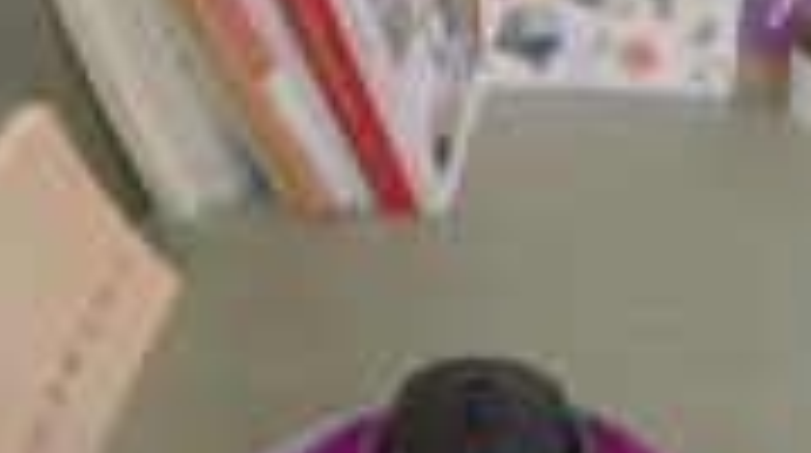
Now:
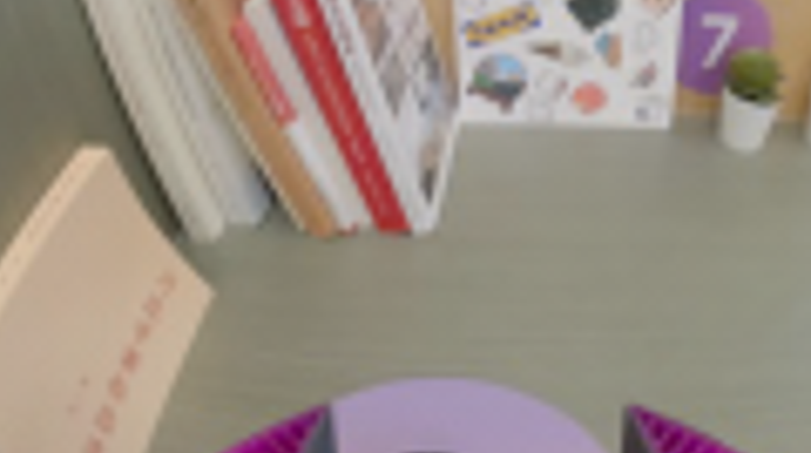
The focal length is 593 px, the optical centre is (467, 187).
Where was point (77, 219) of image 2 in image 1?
[7, 193]
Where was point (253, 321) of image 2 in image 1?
[224, 318]
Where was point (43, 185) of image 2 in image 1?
out of view
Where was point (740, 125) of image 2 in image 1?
[810, 94]
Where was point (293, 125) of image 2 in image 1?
[272, 76]
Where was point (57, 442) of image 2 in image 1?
out of view
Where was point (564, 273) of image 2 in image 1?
[607, 268]
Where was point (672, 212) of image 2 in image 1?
[737, 194]
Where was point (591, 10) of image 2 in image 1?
out of view
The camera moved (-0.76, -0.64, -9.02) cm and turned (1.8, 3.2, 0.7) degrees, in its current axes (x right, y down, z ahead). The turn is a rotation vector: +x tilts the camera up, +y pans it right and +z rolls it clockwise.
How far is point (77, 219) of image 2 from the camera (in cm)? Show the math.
Same point in image 1: (7, 193)
Lens distortion: too large to triangulate
Depth ≈ 31.7 cm
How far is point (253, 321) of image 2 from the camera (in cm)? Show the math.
Same point in image 1: (224, 318)
Lens distortion: too large to triangulate
Depth ≈ 41.8 cm
